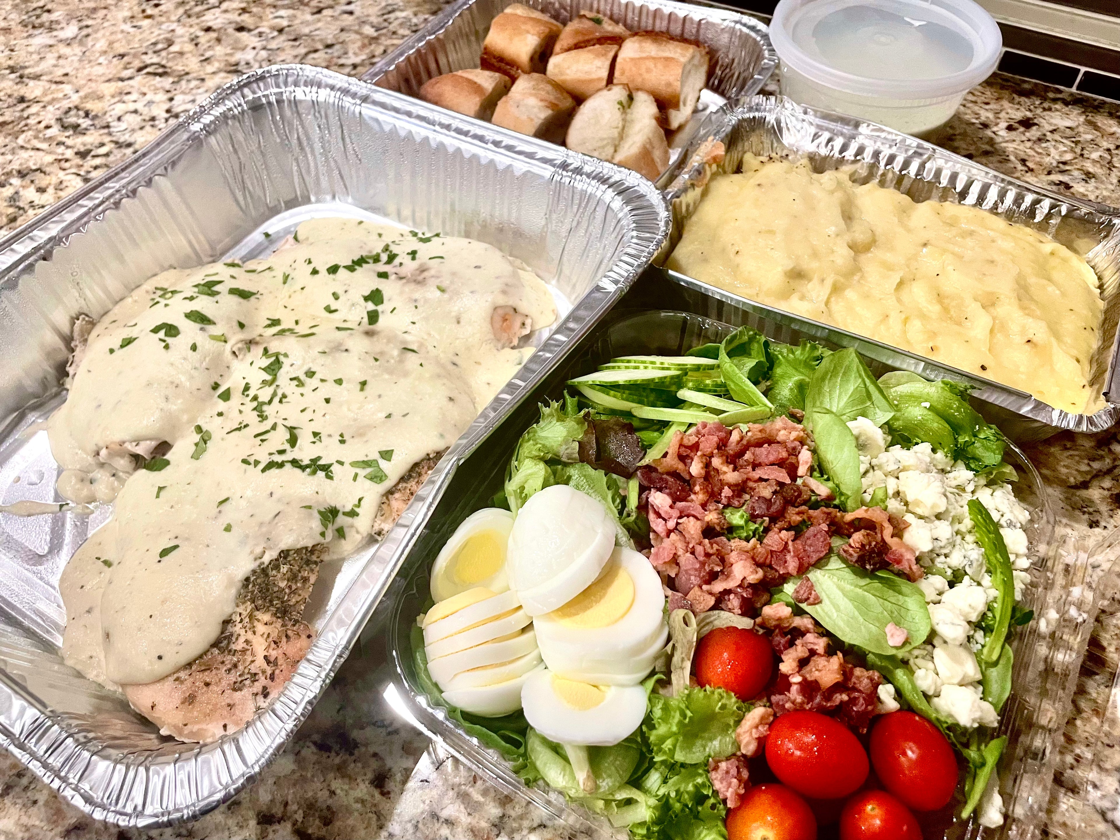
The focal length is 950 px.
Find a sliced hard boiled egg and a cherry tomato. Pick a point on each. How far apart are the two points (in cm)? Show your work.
Sliced hard boiled egg: pixel (608, 624), depth ≈ 30.3 cm
Cherry tomato: pixel (815, 755), depth ≈ 27.8 cm
Offset in the image plane ≈ 6.8 cm
Depth offset = 30.3 − 27.8 = 2.5 cm
Straight-line distance = √(offset in the image plane² + depth offset²) = √(6.8² + 2.5²) = 7.2 cm
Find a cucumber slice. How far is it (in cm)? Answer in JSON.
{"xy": [631, 378], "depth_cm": 37.3}
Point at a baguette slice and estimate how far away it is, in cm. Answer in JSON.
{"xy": [621, 130], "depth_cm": 51.2}
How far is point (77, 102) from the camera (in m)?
0.561
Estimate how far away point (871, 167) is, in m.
0.473
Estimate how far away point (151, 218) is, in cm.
46.5
